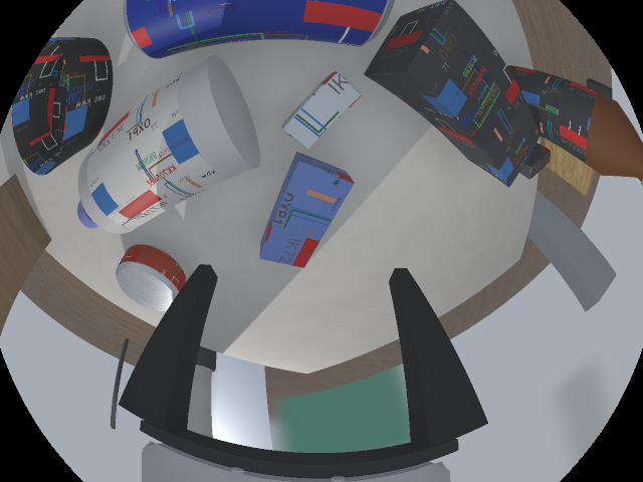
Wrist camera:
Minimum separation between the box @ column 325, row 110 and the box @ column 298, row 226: 9 millimetres
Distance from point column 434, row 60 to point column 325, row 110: 71 millimetres
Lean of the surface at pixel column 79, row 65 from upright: 1 degree
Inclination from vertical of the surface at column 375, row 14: 50 degrees
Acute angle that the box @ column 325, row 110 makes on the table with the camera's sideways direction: 47 degrees
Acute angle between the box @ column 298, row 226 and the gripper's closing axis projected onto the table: 65 degrees
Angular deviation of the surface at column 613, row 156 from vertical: 31 degrees
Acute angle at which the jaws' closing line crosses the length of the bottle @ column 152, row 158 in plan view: 16 degrees
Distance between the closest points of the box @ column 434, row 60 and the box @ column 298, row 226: 74 millimetres
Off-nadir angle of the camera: 42 degrees
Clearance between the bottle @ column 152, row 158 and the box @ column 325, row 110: 18 millimetres
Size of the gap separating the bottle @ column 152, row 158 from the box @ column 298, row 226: 24 millimetres
